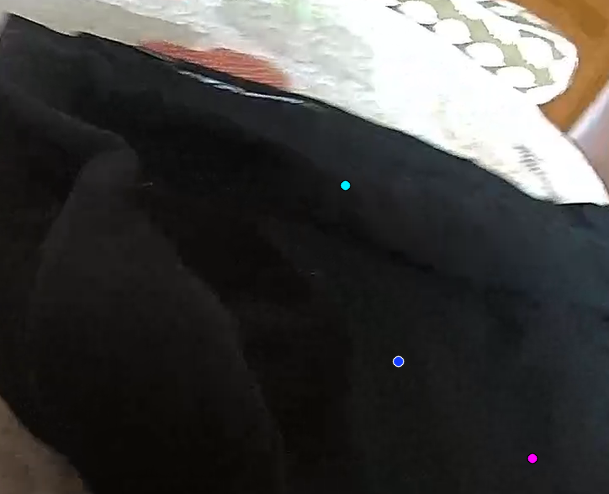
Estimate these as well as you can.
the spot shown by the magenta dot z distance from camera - 162 mm
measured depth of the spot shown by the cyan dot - 188 mm
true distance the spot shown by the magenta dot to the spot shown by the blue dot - 64 mm
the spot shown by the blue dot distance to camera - 163 mm
